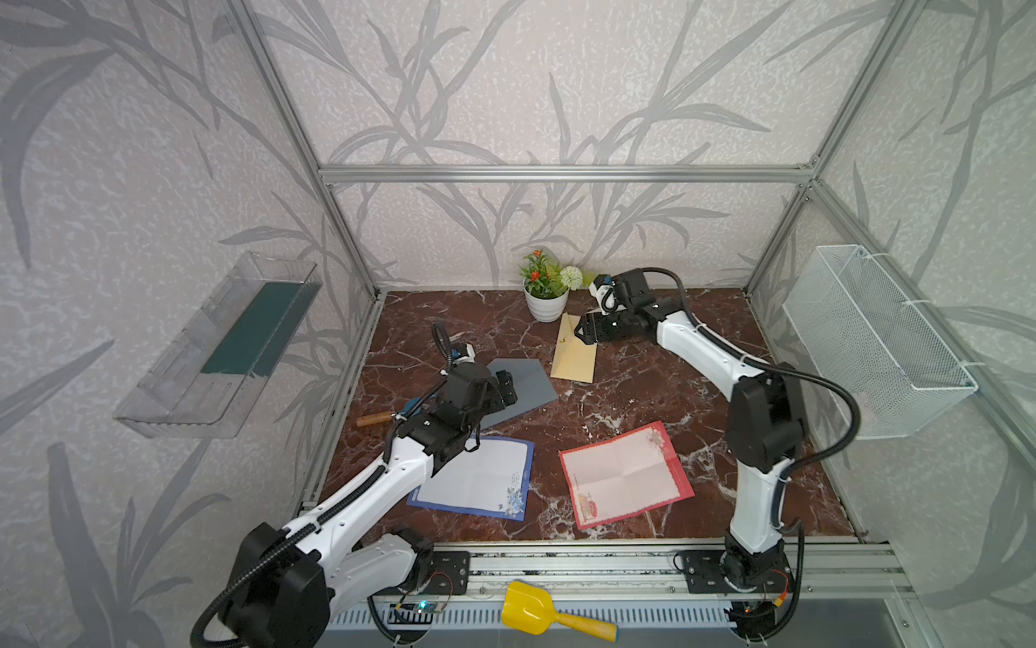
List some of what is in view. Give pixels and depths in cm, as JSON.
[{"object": "white ribbed flower pot", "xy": [552, 310], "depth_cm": 109.6}]
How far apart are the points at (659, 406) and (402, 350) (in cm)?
69.4
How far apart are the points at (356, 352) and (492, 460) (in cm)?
53.1
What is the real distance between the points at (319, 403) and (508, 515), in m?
0.56
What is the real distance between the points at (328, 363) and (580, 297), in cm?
72.0
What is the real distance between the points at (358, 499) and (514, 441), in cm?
46.8
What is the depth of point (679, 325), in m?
0.64
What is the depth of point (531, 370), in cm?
105.0
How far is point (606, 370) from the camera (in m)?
1.04
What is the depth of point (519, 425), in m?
0.95
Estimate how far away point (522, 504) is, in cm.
82.9
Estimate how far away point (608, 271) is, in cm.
122.8
